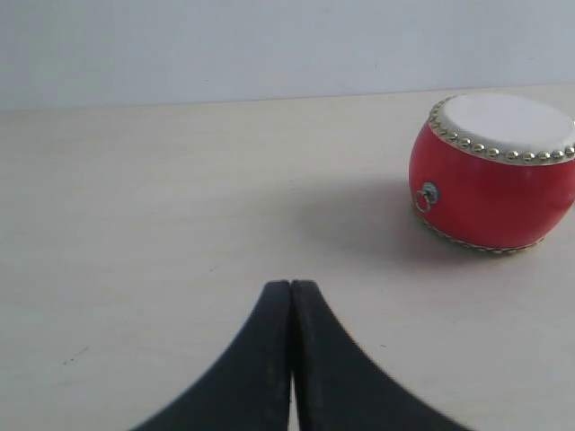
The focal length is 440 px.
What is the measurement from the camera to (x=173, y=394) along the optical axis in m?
0.283

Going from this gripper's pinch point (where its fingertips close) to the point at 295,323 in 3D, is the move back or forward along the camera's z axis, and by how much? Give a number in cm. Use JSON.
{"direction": "back", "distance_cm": 2.5}

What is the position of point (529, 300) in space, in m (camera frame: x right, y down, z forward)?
(0.188, 0.081, 0.344)

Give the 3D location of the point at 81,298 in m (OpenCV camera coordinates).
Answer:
(-0.160, 0.080, 0.349)

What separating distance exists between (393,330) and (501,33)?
1.744 feet

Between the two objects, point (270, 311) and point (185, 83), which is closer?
point (270, 311)

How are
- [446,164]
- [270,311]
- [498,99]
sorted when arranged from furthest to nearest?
[498,99], [446,164], [270,311]

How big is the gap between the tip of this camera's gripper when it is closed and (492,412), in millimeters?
221

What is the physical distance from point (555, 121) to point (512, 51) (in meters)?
0.375

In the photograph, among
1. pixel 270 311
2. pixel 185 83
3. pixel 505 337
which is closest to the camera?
pixel 270 311

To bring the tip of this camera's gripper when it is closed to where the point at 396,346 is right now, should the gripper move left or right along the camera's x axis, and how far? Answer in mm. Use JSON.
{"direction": "right", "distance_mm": 76}

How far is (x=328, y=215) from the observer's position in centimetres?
43.3

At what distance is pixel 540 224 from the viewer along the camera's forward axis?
14.02 inches

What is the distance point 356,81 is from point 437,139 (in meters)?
0.331

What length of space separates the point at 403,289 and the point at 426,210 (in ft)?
0.257

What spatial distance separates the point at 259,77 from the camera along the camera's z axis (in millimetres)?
648

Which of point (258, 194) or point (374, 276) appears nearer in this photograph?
point (374, 276)

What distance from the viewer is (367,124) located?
1.954 ft

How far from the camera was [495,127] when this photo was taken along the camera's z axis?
355 millimetres

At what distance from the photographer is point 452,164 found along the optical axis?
0.355 m

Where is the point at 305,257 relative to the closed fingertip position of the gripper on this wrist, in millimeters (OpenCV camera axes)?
(16, 22, 265)

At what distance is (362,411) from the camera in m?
0.063

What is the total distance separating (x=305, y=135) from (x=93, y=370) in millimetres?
370

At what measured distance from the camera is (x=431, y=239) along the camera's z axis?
0.403 m

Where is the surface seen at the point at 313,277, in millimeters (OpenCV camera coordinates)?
(22, 67, 366)

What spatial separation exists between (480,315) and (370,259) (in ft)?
0.305

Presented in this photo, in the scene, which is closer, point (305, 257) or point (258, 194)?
point (305, 257)
